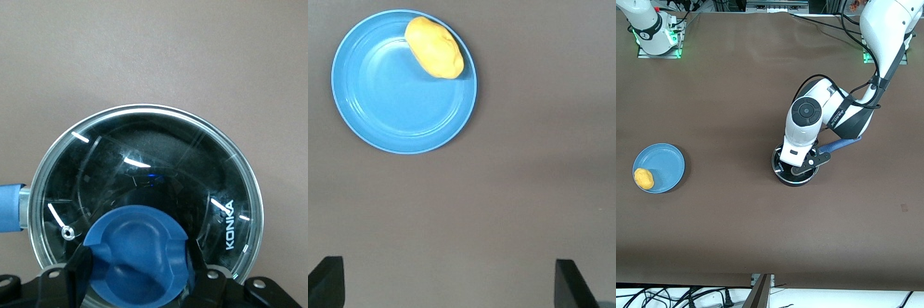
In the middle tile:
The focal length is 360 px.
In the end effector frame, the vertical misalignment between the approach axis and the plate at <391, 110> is 5.3 cm up.
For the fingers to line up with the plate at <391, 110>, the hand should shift 10.7 cm left.
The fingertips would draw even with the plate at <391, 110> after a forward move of 36.0 cm.
